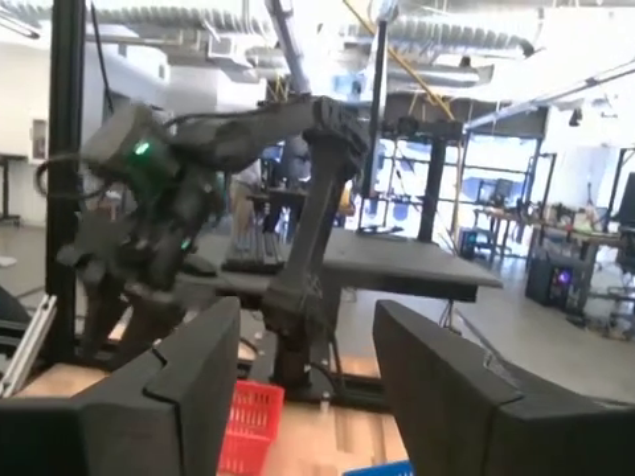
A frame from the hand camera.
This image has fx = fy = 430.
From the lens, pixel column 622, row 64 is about 4.34 m away.
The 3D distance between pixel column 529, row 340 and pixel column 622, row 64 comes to 2.87 m.
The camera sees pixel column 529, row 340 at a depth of 3.52 m.
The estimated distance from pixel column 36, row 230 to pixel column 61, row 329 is 4.53 m.
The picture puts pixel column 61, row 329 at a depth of 0.61 m.
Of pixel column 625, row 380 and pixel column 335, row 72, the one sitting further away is pixel column 335, row 72.
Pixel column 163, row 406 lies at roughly 0.06 m from the camera.
